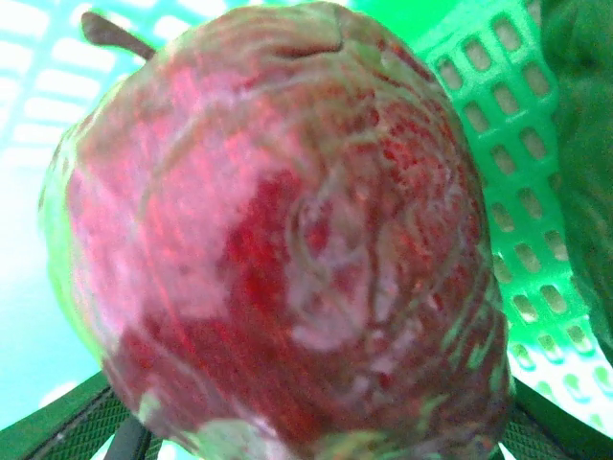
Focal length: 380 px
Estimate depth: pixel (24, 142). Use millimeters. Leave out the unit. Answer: 165
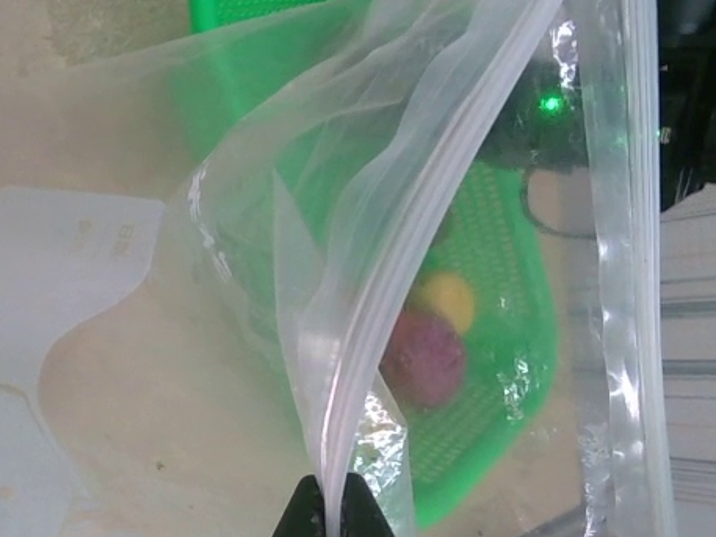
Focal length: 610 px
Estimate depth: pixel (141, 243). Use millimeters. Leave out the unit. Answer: 355
